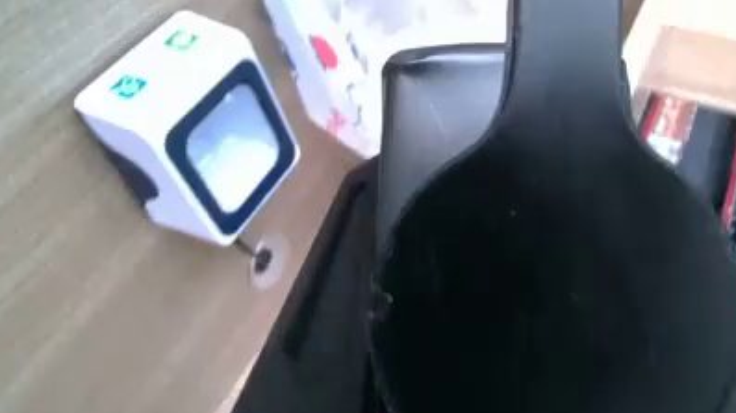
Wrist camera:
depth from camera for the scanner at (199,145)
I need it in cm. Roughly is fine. 37 centimetres
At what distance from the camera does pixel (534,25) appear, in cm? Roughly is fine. 6 centimetres
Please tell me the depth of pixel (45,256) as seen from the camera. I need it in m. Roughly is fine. 0.38 metres
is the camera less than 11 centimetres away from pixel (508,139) yes
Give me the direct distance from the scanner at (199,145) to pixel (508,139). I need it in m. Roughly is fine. 0.33 metres
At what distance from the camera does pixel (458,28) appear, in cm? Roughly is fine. 55 centimetres
